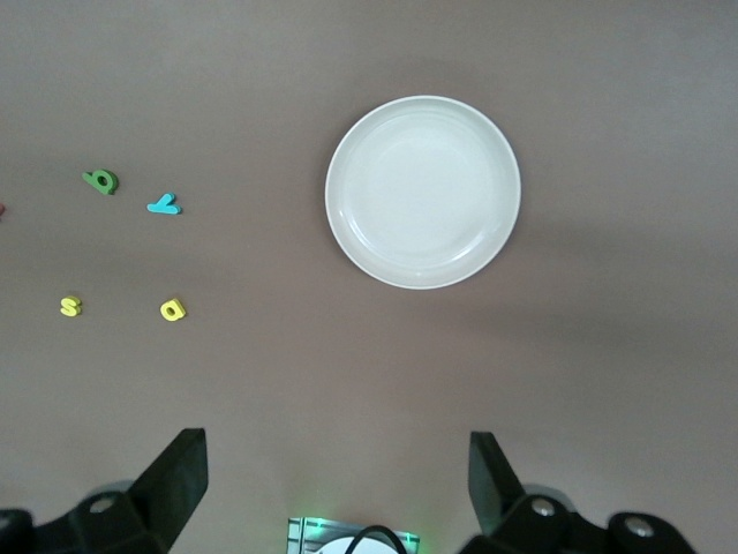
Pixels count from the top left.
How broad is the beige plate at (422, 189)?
about 19.9 cm
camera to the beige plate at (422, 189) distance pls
about 47.2 cm
